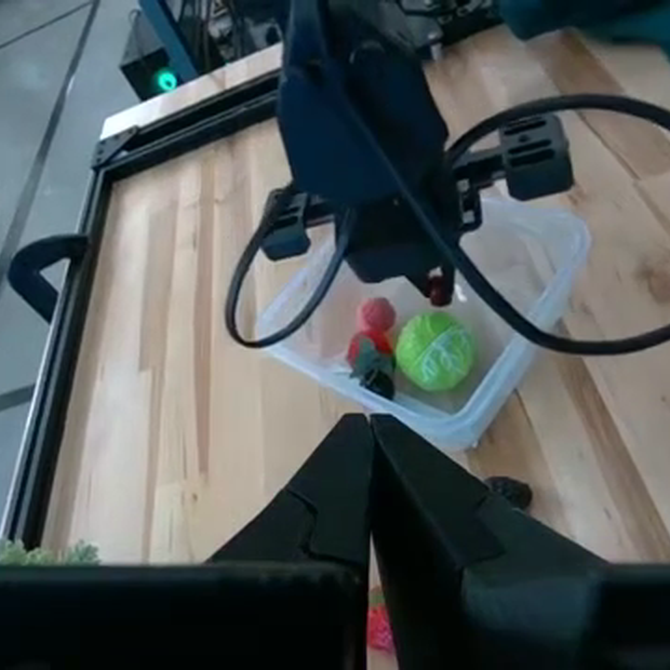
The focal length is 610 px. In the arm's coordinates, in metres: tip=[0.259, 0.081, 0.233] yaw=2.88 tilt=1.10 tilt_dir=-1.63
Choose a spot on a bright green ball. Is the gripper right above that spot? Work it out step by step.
Bright green ball: at (436, 345)
Where the gripper would land: below the picture
Error right in the picture ≈ -0.016 m
Error up in the picture ≈ 0.195 m
Picture right, in the arm's axes = (cos(yaw), sin(yaw)) = (cos(2.88), sin(2.88)) = (-0.966, 0.259)
Picture up, in the arm's axes = (-sin(yaw), cos(yaw)) = (-0.259, -0.966)
Move = error right × picture right + error up × picture up = -0.016 × (-0.966, 0.259) + 0.195 × (-0.259, -0.966) = (-0.035, -0.193) m
Goal = tip + move = (0.259, 0.081) + (-0.035, -0.193) = (0.224, -0.112) m
Distance to move = √((-0.035)² + (-0.193)²) = 0.196 m
Lined up (within 0.02 m)? 0.196 ≥ 0.02, so no
